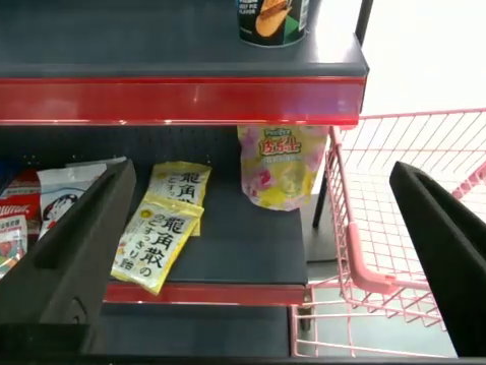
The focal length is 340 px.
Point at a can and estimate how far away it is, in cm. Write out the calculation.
Pixel: (271, 18)
Edges: (239, 23), (306, 23)
Apparent size = 306 - 239 = 67 px
Actual size ≈ 5.8 cm
Depth = focal length · actual size / apparent size = 340 · 5.8 / 67 = 29.4 cm
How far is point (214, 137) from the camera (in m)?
0.725
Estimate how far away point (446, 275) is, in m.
0.093
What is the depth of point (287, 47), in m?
0.288
